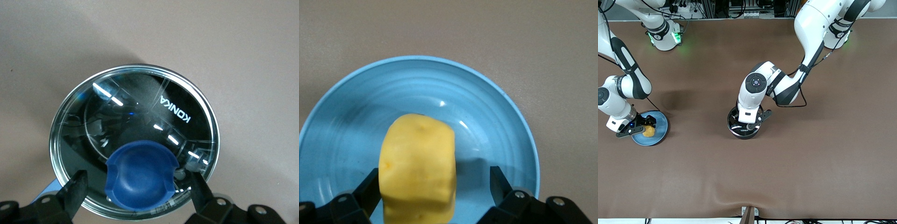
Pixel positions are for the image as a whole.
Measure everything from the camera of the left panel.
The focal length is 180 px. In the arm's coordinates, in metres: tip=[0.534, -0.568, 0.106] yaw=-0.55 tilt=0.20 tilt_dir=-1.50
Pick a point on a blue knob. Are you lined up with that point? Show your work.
Blue knob: pixel (140, 175)
Going straight down, the gripper lands at: (139, 182)
Gap right in the picture ≈ 0.001 m
Gap up in the picture ≈ 0.019 m
Picture right, in the arm's axes = (cos(yaw), sin(yaw)) = (cos(-0.55), sin(-0.55)) = (0.853, -0.523)
Picture up, in the arm's axes = (-sin(yaw), cos(yaw)) = (0.523, 0.853)
Move = gap right * picture right + gap up * picture up = 0.001 * (0.853, -0.523) + 0.019 * (0.523, 0.853) = (0.011, 0.016) m
New position = tip + move = (0.534, -0.568) + (0.011, 0.016) = (0.545, -0.552) m
Distance to move = sqrt(0.011^2 + 0.016^2) = 0.019 m
Lined up (within 0.02 m)? 0.019 < 0.02, so yes
